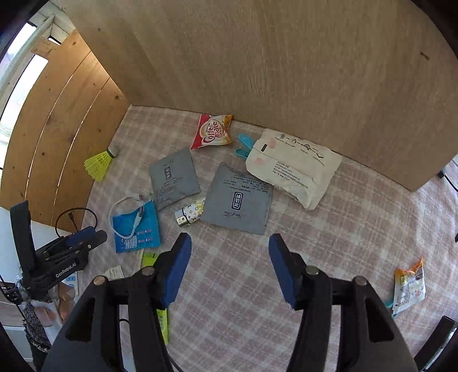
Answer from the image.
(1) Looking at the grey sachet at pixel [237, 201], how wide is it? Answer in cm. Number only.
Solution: 7.3
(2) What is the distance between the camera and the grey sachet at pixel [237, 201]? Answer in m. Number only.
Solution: 0.189
